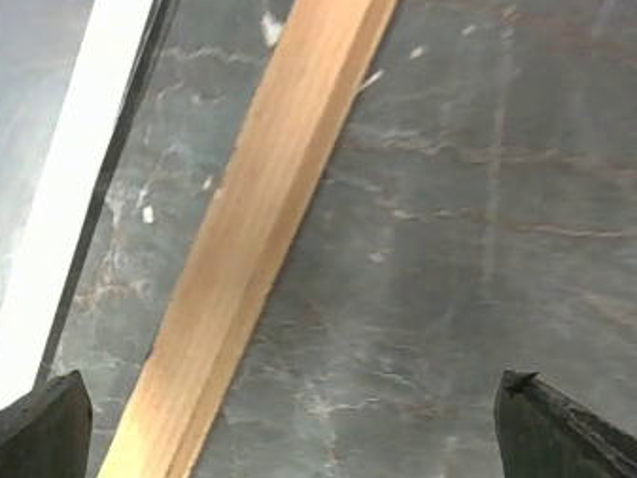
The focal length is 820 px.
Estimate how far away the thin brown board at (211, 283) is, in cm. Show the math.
Actual span ≈ 2.0 cm
Opposite edges: (182, 270), (261, 305)
Span in pixels = √((261 − 182)² + (305 − 270)²) = 86 px
Depth = focal length × actual span ÷ span in pixels = 820 × 2.0 ÷ 86 = 19.1 cm
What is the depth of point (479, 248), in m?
0.193
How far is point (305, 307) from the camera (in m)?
0.195
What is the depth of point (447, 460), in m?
0.203
